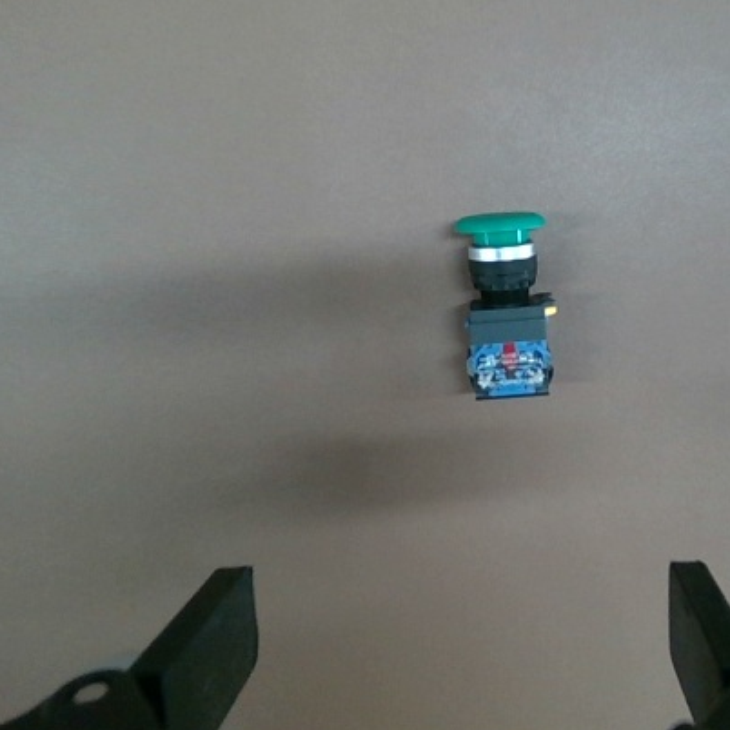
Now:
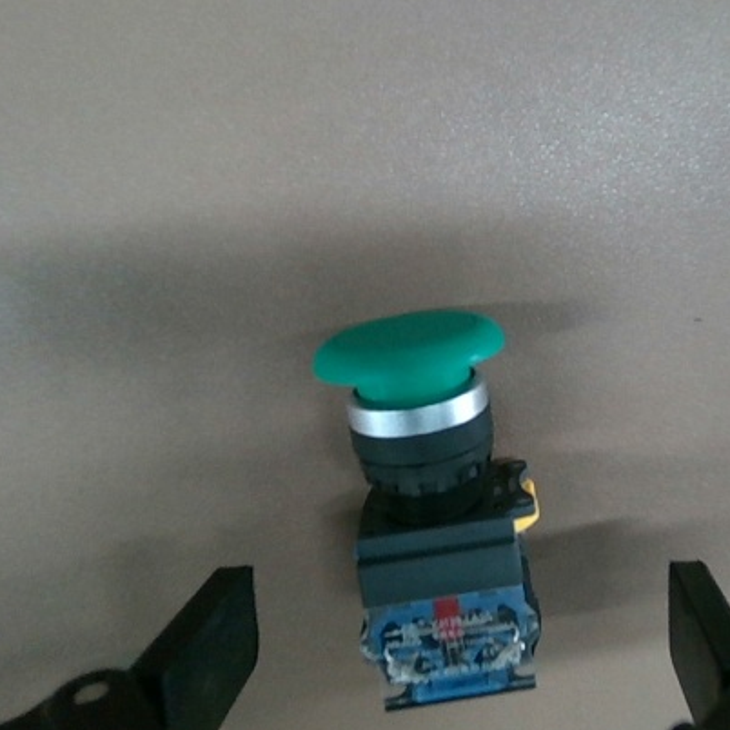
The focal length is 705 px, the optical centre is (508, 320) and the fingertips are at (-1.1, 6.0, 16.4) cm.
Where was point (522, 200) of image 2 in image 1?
[558, 160]
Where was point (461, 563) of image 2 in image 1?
[518, 326]
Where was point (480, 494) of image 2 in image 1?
[528, 298]
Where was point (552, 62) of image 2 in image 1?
[579, 90]
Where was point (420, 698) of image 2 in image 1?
[492, 394]
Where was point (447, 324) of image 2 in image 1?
[517, 216]
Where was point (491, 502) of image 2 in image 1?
[533, 301]
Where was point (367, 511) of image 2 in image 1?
[473, 303]
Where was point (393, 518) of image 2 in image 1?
[486, 302]
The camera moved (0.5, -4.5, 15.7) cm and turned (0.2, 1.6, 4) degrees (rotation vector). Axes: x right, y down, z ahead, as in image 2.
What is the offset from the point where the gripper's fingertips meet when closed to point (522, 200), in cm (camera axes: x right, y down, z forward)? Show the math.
Match in image 1: (558, 160)
Lens distortion: small
Corrected for the turn = (558, 160) rotated by (-0.2, -1.6, -4) degrees = (527, 160)
Parallax in y = 160 - 200 = -40 px
Pixels from centre = 160 - 320 = -160 px
Depth = (focal length · move down - pixels from centre · move ahead) / parallax = (705 · (-4.5) - (-160) · 15.7) / (-40) = (-3172.5 - (-2512)) / (-40) = -660.5 / (-40) = 16.5 cm
Right of the camera = (x - centre x) · depth / focal length = (522 - 508) · 16.5 / 705 = 0.3 cm
Down from the camera = (y - centre y) · depth / focal length = (200 - 320) · 16.5 / 705 = -2.8 cm
Offset = (right, down, depth) - fingertips = (0.3, -2.8, 16.5) - (-1.1, 6.0, 16.4) = (1.4, -8.8, 0.1) cm
Is that point where the fingertips would close? no
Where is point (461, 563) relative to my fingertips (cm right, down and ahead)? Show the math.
Match in image 1: (518, 326)
Lens distortion: small
Corrected for the turn = (518, 326) rotated by (-0.2, -1.6, -4) degrees = (499, 328)
Parallax in y = 328 - 563 = -235 px
Pixels from centre = 328 - 320 = 8 px
Depth = (focal length · move down - pixels from centre · move ahead) / parallax = (705 · (-4.5) - 8 · 15.7) / (-235) = (-3172.5 - 125.6) / (-235) = -3298.1 / (-235) = 14.0 cm
Right of the camera = (x - centre x) · depth / focal length = (461 - 508) · 14.0 / 705 = -0.9 cm
Down from the camera = (y - centre y) · depth / focal length = (563 - 320) · 14.0 / 705 = 4.8 cm
Offset = (right, down, depth) - fingertips = (-0.9, 4.8, 14.0) - (-1.1, 6.0, 16.4) = (0.2, -1.2, -2.4) cm
Is that point where the fingertips would close? maybe
